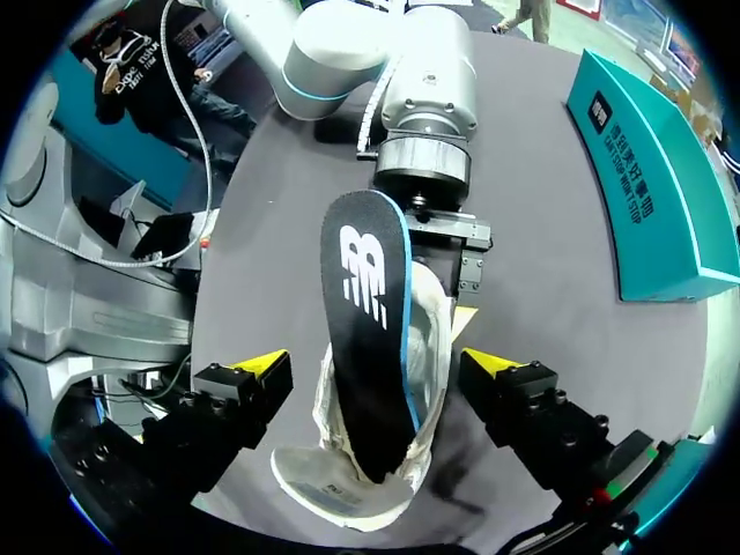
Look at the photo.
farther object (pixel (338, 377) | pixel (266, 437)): Pixel (266, 437)
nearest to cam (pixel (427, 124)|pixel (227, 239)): Pixel (427, 124)
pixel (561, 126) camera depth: 10.6 inches
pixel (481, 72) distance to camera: 13.4 inches
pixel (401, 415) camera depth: 5.4 inches
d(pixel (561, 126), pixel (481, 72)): 7.7 inches
